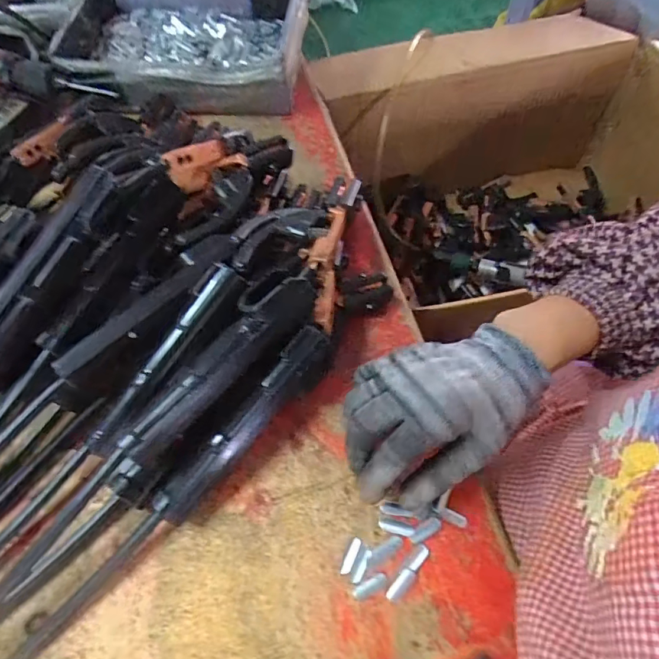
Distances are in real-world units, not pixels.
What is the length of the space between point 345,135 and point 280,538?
0.58m

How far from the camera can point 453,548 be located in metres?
0.30

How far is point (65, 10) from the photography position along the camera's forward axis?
52.6cm

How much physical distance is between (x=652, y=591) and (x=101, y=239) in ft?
1.20

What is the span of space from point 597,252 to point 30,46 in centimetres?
62.8

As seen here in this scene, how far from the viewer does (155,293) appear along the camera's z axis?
343mm

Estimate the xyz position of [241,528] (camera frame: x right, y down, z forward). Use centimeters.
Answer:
(-5.9, 13.3, 31.5)

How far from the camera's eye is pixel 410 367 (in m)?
0.28

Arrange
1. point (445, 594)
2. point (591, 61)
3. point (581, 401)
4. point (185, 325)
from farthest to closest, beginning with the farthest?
point (591, 61) > point (581, 401) > point (185, 325) > point (445, 594)

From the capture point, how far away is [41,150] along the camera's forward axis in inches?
16.92

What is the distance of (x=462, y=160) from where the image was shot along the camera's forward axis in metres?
0.79

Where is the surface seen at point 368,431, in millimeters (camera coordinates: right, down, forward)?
(23, 59, 274)

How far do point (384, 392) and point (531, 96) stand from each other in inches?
25.37

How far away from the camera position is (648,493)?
0.675ft

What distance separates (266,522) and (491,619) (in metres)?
0.15

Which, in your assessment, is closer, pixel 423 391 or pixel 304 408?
pixel 423 391

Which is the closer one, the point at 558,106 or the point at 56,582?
the point at 56,582

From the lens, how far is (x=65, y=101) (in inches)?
19.39

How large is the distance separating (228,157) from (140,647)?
35.5 centimetres

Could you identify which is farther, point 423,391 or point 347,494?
point 347,494

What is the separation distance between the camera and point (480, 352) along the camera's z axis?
295 millimetres

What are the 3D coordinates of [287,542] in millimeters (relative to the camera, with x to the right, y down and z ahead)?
(-28, 140, 310)

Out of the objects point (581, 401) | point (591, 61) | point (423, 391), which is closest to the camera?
point (423, 391)
